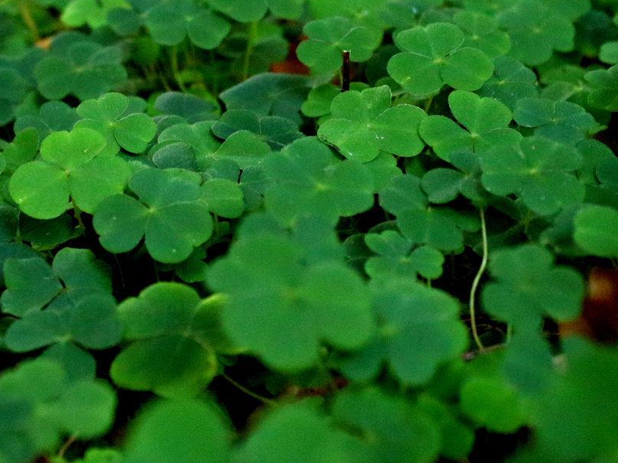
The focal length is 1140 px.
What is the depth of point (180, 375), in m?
0.204
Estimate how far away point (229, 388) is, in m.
0.221
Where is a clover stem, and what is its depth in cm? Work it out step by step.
Location: (478, 277)
Opposite edges: (475, 346), (483, 207)
Size in the image = √((483 − 475)² + (346 − 207)²) = 139 px
Physical size ≈ 2.7 cm
Distance = focal length × physical size ÷ size in the image = 1140 × 2.7 ÷ 139 = 22.1 cm
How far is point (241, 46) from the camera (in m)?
0.302
